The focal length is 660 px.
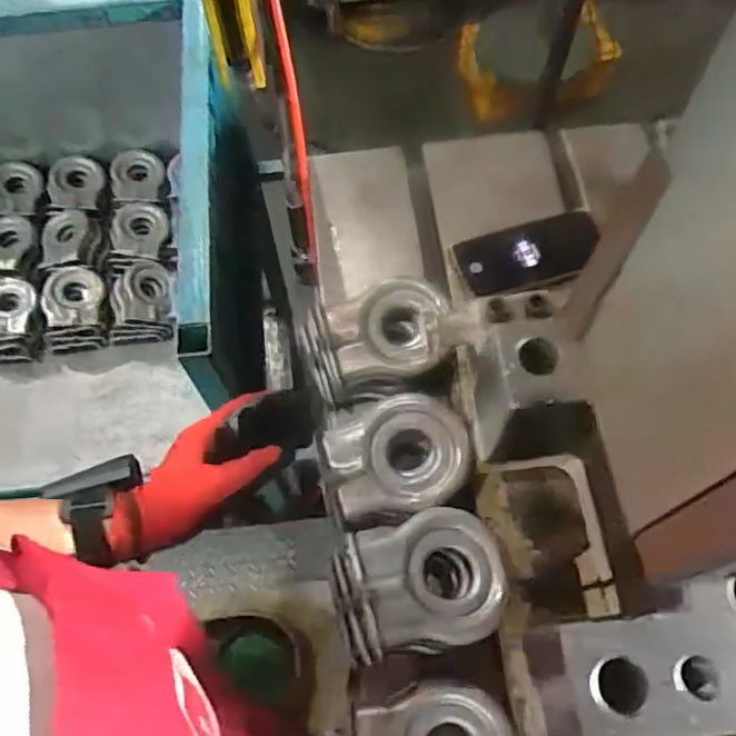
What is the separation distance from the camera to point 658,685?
332 millimetres

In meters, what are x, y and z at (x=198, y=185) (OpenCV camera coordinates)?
(-0.286, -0.309, 1.119)

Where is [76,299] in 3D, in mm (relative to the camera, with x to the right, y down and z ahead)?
(-477, -112, 1084)

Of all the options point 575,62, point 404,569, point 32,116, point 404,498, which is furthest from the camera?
point 575,62

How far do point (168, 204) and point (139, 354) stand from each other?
10.57 inches

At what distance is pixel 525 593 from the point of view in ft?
1.760

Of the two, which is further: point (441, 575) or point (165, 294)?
point (165, 294)

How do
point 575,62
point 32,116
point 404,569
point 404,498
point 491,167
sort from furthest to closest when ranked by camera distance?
point 575,62
point 32,116
point 491,167
point 404,498
point 404,569

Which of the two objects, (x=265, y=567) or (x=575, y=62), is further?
(x=575, y=62)

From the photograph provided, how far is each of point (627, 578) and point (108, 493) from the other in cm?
36.0

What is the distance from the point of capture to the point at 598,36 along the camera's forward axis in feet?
6.551

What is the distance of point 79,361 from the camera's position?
3.558ft

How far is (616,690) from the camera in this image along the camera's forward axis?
0.331 m

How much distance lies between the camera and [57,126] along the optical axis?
3.590ft

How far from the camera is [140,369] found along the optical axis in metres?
1.094

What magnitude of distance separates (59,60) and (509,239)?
2.436ft

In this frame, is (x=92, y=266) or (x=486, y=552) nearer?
(x=486, y=552)

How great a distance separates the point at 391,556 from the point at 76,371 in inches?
30.87

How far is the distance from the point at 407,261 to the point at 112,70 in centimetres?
60.4

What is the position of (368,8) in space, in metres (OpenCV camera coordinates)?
(0.002, -1.186, 2.186)

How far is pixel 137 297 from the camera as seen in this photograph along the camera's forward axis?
1.078m

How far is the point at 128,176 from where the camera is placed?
3.778ft

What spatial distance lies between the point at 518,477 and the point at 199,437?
26.6 cm
